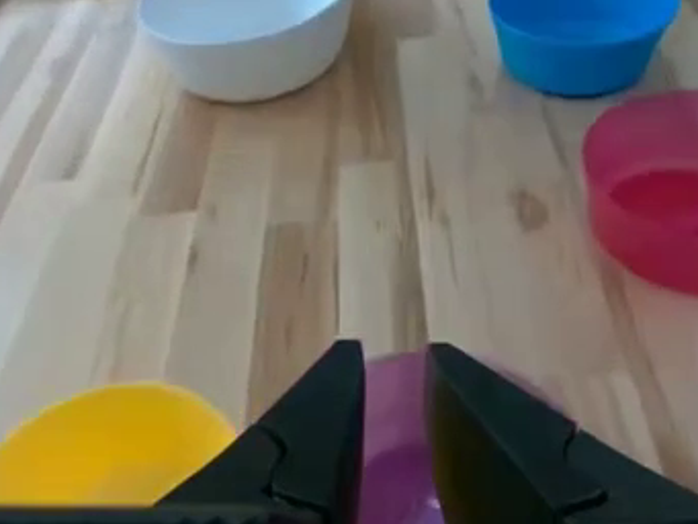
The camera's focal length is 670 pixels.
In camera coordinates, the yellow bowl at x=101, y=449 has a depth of 27.7 cm.
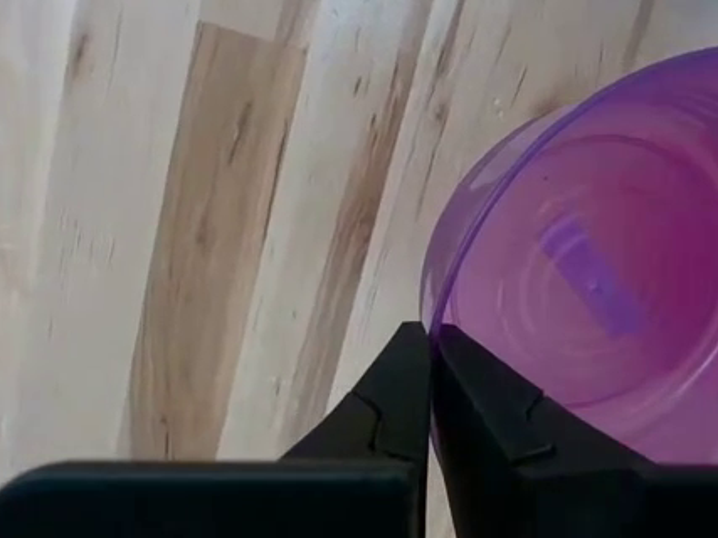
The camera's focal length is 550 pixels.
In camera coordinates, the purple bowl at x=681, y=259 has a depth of 14.1 cm.
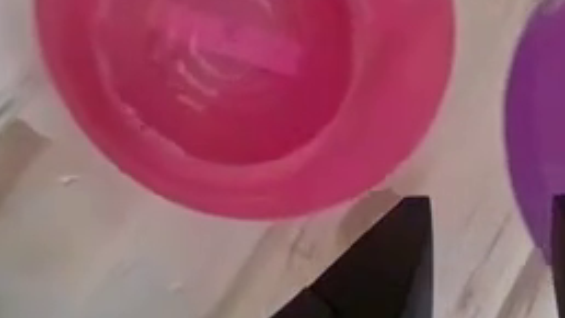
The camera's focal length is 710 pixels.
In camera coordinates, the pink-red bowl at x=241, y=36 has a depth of 24.4 cm.
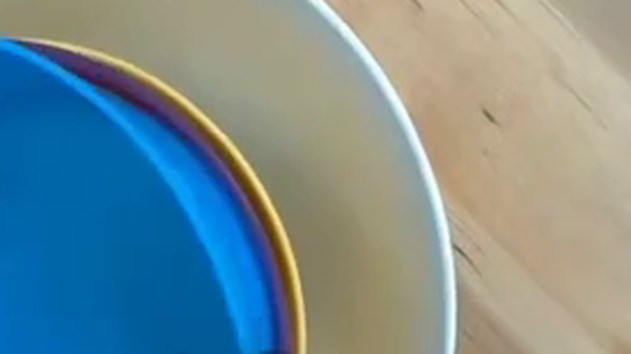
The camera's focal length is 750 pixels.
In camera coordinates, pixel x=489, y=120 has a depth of 19.2 cm.
